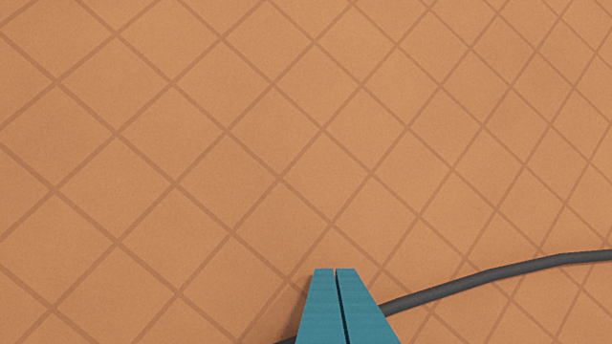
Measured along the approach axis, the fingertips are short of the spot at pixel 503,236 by 2 cm.
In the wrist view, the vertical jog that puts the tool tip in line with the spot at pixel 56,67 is 6 cm up.
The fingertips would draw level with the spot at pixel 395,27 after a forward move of 5 cm.
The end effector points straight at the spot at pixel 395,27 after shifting 2 cm to the right and 7 cm up.
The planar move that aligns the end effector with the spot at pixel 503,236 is 6 cm to the right and 0 cm up.
